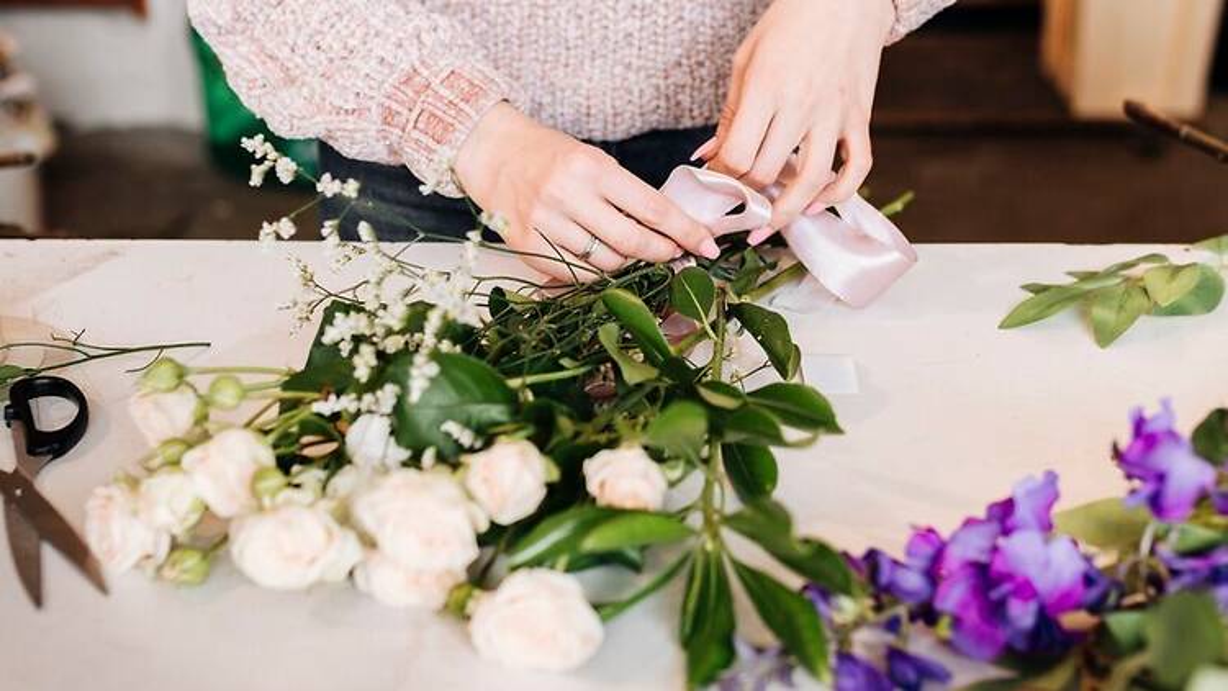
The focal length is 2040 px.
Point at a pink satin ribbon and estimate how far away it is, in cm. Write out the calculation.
Location: (812, 238)
Endpoints: (665, 182), (911, 267)
Span in pixels = √((911 − 665)² + (267 − 182)²) = 260 px
Actual span ≈ 16.6 cm
Depth = focal length × actual span ÷ span in pixels = 2040 × 16.6 ÷ 260 = 130.2 cm
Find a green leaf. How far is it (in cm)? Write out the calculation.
Location: (791, 546)
Endpoints: (740, 510), (853, 588)
Span in pixels = √((853 − 740)² + (588 − 510)²) = 137 px
Actual span ≈ 6.8 cm
Depth = focal length × actual span ÷ span in pixels = 2040 × 6.8 ÷ 137 = 101.3 cm
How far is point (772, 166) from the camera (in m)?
1.308
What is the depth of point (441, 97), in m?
1.315
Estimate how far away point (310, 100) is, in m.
1.365
